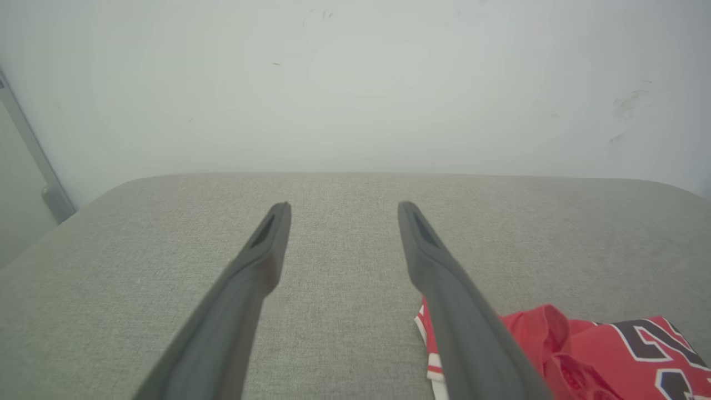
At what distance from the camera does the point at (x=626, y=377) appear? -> 167 mm
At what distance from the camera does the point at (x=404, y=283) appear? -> 269 mm
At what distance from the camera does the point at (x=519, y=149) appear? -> 694 mm
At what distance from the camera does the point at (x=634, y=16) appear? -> 542 mm
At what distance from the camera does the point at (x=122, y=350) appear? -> 208 mm
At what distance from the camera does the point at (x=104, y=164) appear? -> 690 mm
